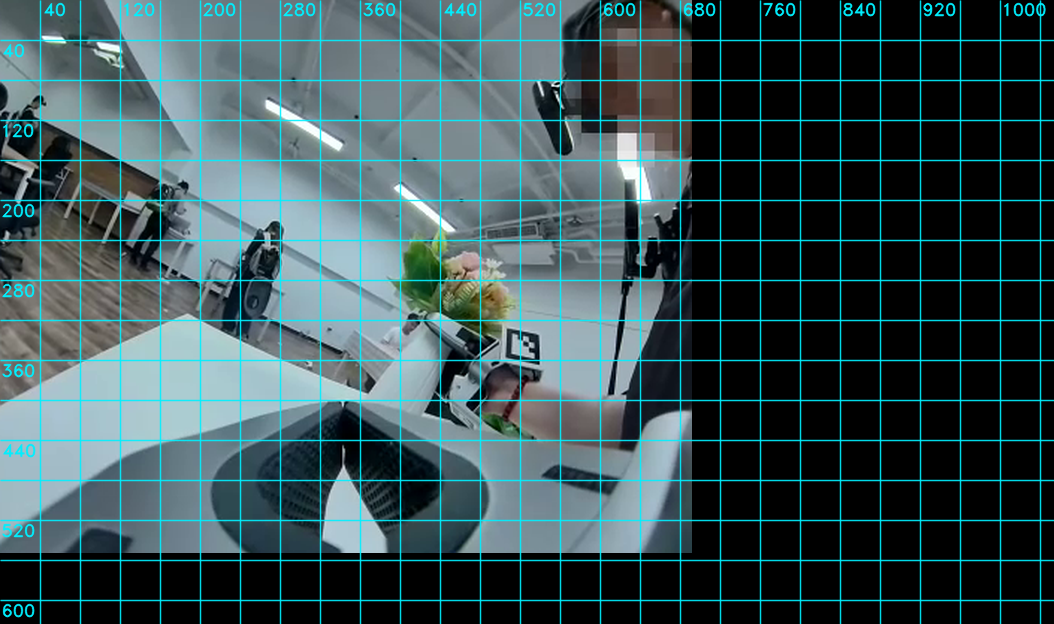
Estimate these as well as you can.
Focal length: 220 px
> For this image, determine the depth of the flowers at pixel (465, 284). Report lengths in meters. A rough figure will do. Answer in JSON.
{"estimate_m": 0.4}
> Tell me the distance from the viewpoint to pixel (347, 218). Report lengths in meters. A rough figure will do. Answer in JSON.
{"estimate_m": 4.4}
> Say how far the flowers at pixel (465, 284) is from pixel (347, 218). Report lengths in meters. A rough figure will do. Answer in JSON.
{"estimate_m": 4.2}
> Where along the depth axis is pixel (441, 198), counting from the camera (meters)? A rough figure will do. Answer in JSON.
{"estimate_m": 3.8}
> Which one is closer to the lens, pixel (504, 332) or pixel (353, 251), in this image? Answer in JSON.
{"estimate": "pixel (504, 332)"}
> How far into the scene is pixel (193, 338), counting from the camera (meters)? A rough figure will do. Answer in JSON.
{"estimate_m": 0.4}
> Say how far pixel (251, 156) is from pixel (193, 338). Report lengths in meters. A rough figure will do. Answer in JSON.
{"estimate_m": 4.5}
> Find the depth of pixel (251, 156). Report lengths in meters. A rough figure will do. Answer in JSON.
{"estimate_m": 3.9}
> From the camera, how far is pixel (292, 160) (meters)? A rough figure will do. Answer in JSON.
{"estimate_m": 4.1}
